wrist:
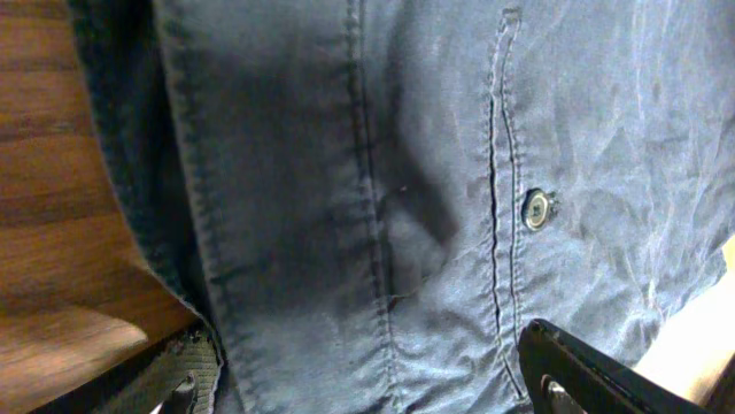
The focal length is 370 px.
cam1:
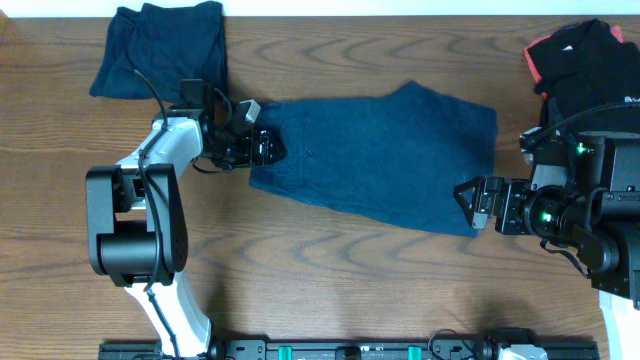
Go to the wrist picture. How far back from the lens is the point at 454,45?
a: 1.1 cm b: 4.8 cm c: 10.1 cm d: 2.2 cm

c: 10.1 cm

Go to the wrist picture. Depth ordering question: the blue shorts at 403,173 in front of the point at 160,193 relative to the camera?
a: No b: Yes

a: No

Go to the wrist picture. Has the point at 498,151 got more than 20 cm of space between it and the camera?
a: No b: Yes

a: No

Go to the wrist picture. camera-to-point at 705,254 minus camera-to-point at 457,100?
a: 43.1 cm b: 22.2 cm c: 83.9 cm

b: 22.2 cm

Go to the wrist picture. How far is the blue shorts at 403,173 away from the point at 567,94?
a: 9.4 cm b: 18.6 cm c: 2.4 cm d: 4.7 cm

a: 9.4 cm

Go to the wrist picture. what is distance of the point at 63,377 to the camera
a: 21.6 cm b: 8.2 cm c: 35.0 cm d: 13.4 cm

b: 8.2 cm

